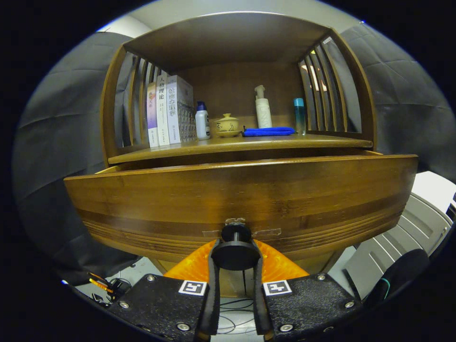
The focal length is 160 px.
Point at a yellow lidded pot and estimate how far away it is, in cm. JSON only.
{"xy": [226, 125], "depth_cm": 50.3}
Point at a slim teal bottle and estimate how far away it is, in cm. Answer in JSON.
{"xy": [299, 115], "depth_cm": 50.1}
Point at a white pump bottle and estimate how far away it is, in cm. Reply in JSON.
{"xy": [263, 109], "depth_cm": 51.4}
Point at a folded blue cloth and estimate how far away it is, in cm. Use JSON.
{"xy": [268, 131], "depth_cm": 45.3}
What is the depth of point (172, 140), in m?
0.416
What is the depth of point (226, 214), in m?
0.141
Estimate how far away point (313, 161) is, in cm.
12.0
